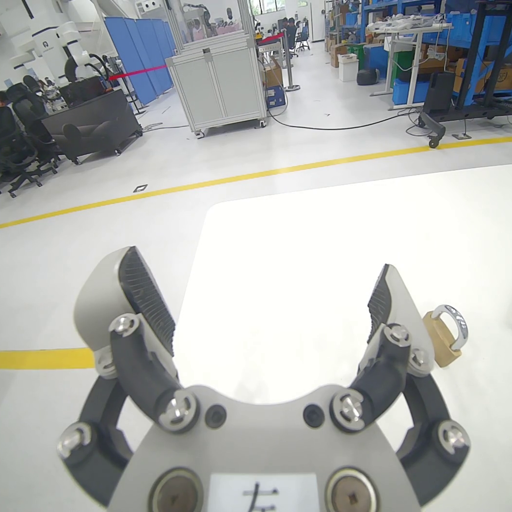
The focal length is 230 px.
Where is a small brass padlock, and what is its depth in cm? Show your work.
Pixel: (447, 347)
Endpoints: (439, 306), (456, 358)
Apparent size = sqrt((456 - 439)^2 + (358 - 306)^2) = 55 px
True size ≈ 4.7 cm
Distance from the camera = focal length * true size / apparent size = 230 * 4.7 / 55 = 19.7 cm
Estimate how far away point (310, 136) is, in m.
2.315
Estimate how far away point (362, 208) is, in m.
0.391
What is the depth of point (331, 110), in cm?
274.3
